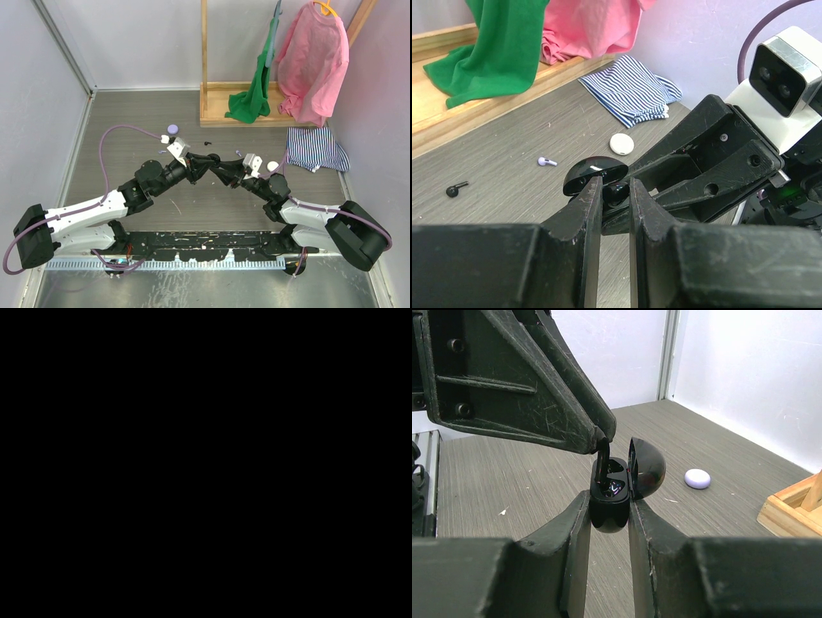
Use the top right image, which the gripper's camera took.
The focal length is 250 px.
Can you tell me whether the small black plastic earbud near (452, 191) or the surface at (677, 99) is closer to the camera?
the small black plastic earbud near (452, 191)
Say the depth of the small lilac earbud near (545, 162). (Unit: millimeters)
436 millimeters
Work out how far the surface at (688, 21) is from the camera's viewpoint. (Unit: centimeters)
62.8 centimeters
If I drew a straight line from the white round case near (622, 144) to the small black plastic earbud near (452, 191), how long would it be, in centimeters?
29.8 centimeters
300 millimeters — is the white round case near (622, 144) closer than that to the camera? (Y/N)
N
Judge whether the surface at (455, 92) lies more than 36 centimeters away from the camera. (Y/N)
Y
